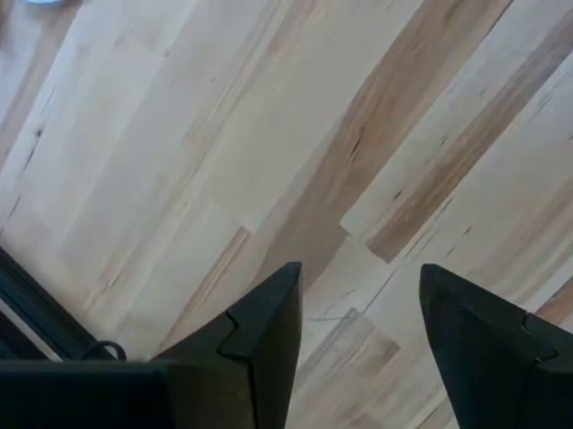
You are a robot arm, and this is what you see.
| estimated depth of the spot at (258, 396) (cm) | 6.6 |
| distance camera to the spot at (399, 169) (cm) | 24.9 |
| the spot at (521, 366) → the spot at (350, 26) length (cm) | 24.4 |
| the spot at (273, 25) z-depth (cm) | 26.8 |
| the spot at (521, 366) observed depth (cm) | 5.5 |
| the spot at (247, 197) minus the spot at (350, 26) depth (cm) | 4.0 |
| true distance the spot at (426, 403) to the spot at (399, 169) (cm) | 16.5 |
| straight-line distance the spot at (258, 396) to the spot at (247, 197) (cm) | 23.0 |
